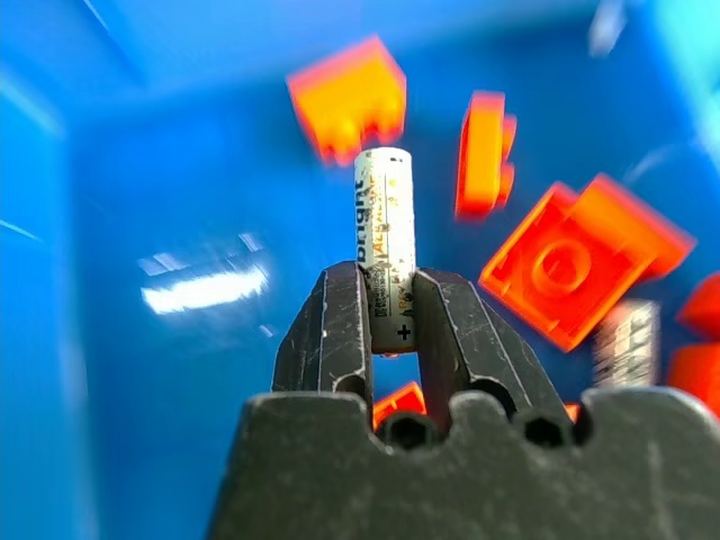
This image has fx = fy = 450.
What's the minimum gripper opening that fits around the battery @ (384,169), in metres?
=> Just about 0.014 m.
At what distance from the camera does the battery @ (384,169) appear, in metres?
=> Roughly 0.108 m.
How long is the battery @ (384,169) please, in metres?
=> 0.050 m end to end.
